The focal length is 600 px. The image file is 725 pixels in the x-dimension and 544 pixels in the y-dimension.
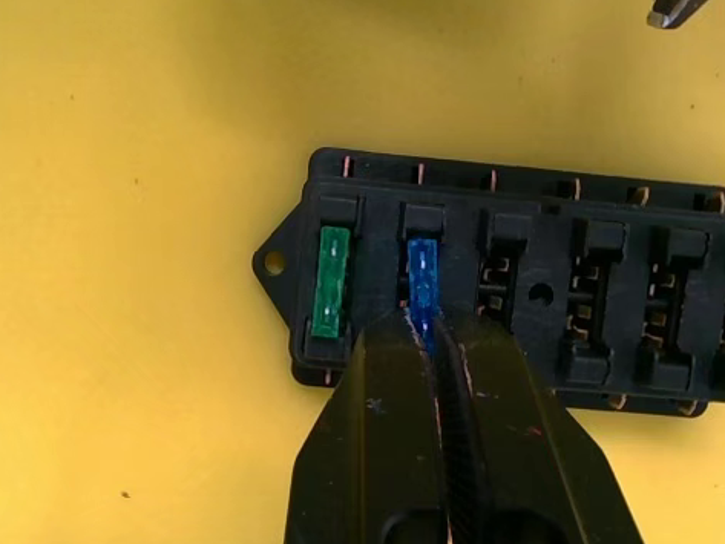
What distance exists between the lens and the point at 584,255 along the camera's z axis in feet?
0.365

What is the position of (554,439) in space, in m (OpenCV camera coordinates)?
(0.021, 0.018, 0.065)

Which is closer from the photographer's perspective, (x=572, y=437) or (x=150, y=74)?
(x=572, y=437)

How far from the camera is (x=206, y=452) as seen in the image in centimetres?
13.2

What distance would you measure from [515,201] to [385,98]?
0.130ft

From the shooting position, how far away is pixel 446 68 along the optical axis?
0.133 metres

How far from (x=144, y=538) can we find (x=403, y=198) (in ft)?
0.310

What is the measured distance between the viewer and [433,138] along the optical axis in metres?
0.133

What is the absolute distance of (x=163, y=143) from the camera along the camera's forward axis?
0.130 metres

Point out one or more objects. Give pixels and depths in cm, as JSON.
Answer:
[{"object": "blue fuse", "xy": [422, 272], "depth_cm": 10.8}, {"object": "green fuse", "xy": [330, 282], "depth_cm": 11.0}]

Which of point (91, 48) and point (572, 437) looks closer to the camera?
point (572, 437)

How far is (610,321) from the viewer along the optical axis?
0.372ft

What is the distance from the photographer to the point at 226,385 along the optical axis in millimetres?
132

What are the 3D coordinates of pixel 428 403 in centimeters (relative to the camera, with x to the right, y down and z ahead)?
(0.7, 1.5, 6.8)

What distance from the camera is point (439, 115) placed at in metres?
0.133

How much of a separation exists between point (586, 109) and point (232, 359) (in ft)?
0.319

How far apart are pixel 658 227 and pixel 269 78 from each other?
3.38 inches

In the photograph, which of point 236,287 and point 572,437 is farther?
point 236,287
